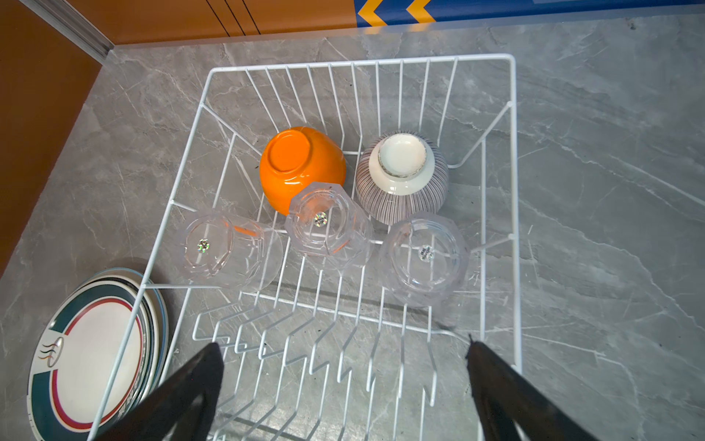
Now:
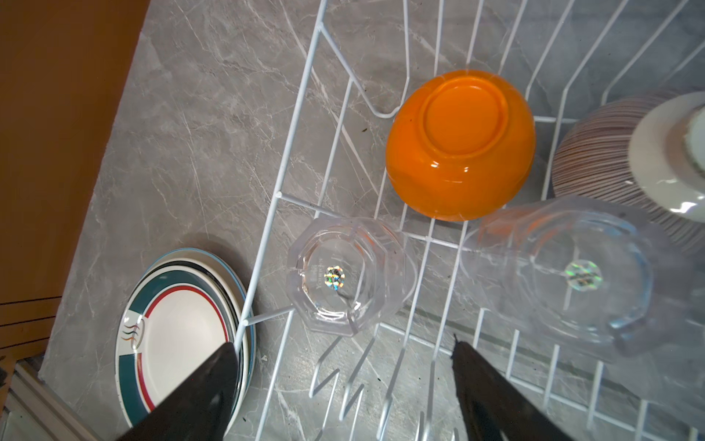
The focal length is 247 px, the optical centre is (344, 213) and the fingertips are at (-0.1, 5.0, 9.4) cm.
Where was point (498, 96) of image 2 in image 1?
[306, 139]
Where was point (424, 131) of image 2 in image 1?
[268, 161]
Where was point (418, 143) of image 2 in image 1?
[266, 168]
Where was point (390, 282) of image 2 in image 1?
[240, 244]
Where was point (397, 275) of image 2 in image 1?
[250, 244]
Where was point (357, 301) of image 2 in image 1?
[214, 256]
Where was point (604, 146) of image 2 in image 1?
[364, 163]
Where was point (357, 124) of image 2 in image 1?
[252, 163]
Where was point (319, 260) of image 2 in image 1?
[195, 237]
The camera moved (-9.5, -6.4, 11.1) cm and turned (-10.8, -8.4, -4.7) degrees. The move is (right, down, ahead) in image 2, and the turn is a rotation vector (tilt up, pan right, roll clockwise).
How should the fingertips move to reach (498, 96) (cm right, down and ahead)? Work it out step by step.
Same point in image 1: (306, 139)
Lens distortion: small
With the camera's turn undone = (306, 139) rotated by (10.8, 8.4, 4.7) degrees = (350, 84)
Parallax in x = 350 − 498 = -148 px
Pixels from centre = 350 − 344 = 6 px
Depth = (focal length × move right − pixels from centre × move ahead) ÷ parallax = (247 × (-9.5) − 6 × 11.1) ÷ (-148) = (-2346.5 − 66.6) ÷ (-148) = -2413.1 ÷ (-148) = 16.3 cm
Right of the camera ≈ 10.1 cm
Down from the camera ≈ -7.3 cm
Offset = (right, down, depth) − fingertips = (10.1, -7.3, 16.3) − (-0.1, 5.0, 9.4) = (10.2, -12.3, 6.9) cm
Between the fingers? no
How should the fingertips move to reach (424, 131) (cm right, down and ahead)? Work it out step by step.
Same point in image 1: (268, 161)
Lens distortion: small
With the camera's turn undone = (268, 161) rotated by (10.8, 8.4, 4.7) degrees = (309, 107)
Parallax in x = 309 − 424 = -115 px
Pixels from centre = 309 − 344 = -35 px
Depth = (focal length × move right − pixels from centre × move ahead) ÷ parallax = (247 × (-9.5) − (-35) × 11.1) ÷ (-115) = (-2346.5 − (-388.5)) ÷ (-115) = -1958 ÷ (-115) = 17.0 cm
Right of the camera ≈ 5.5 cm
Down from the camera ≈ -5.3 cm
Offset = (right, down, depth) − fingertips = (5.5, -5.3, 17.0) − (-0.1, 5.0, 9.4) = (5.6, -10.3, 7.6) cm
Between the fingers? no
